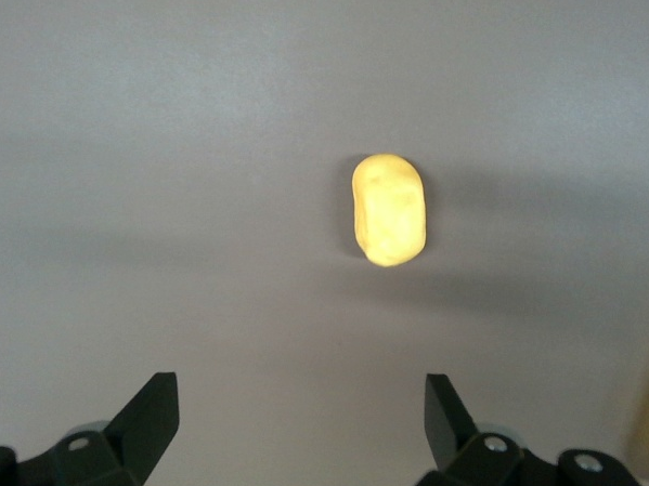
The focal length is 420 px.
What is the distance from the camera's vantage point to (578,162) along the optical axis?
35.0 cm

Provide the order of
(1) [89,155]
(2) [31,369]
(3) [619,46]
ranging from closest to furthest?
(3) [619,46] → (1) [89,155] → (2) [31,369]

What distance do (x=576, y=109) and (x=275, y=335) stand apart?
0.33 meters

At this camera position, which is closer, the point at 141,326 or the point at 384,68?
the point at 384,68

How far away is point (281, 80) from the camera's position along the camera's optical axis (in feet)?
1.17

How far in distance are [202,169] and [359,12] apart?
0.619 ft

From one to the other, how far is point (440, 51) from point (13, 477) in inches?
14.24

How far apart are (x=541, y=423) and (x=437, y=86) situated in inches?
13.32

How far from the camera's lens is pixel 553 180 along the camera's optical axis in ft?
1.17

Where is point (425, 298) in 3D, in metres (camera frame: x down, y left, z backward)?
(0.051, -0.094, -0.391)

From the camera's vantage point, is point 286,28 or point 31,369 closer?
point 286,28

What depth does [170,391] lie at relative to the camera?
0.483 feet

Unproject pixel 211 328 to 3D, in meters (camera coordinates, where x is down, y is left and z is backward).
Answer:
(0.085, 0.112, -0.417)

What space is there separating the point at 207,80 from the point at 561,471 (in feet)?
1.19

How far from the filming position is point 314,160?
369 mm

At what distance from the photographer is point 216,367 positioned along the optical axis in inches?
16.82

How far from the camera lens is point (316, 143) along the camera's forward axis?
14.41 inches

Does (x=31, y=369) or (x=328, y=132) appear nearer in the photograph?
(x=328, y=132)

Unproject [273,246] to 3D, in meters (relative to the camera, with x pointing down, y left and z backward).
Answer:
(0.003, 0.047, -0.391)

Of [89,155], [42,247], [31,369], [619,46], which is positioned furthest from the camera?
[31,369]

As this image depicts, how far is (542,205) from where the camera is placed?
36.1 cm

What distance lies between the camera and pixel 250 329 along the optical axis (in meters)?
0.41

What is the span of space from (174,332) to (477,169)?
0.33m
